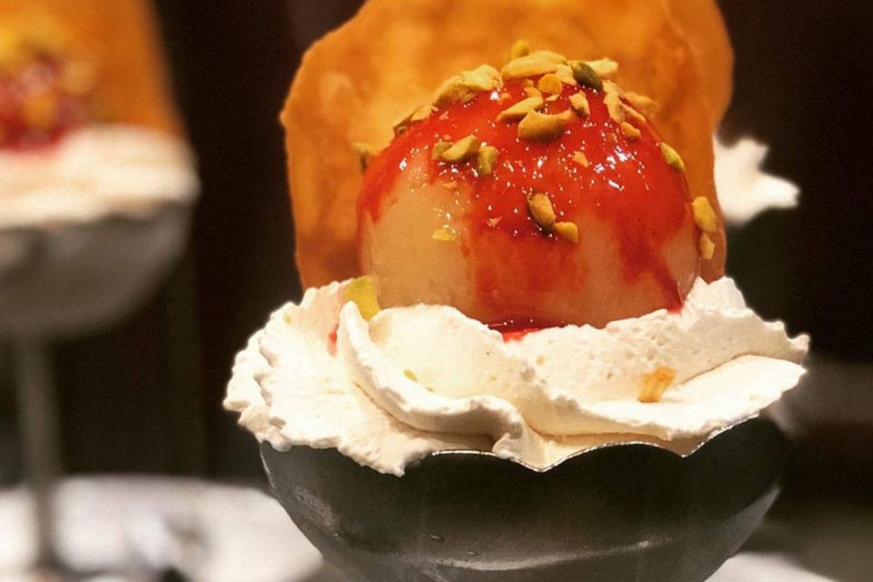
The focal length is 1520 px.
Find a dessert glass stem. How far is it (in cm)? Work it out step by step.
Pixel: (38, 438)
Endpoints: (31, 338), (49, 569)
Size in pixels = √((49 - 31)² + (569 - 338)²) = 232 px
True size ≈ 7.7 cm
Distance from the camera = focal length · true size / size in pixels = 1520 · 7.7 / 232 = 50.4 cm
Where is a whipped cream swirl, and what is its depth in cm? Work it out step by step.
Pixel: (502, 383)
Endpoints: (229, 387), (802, 369)
Size in pixels = √((802 - 229)² + (387 - 369)²) = 573 px
True size ≈ 9.4 cm
Distance from the camera = focal length · true size / size in pixels = 1520 · 9.4 / 573 = 24.9 cm
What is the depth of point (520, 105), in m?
0.258
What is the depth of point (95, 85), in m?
0.468
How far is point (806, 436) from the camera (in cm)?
34.1
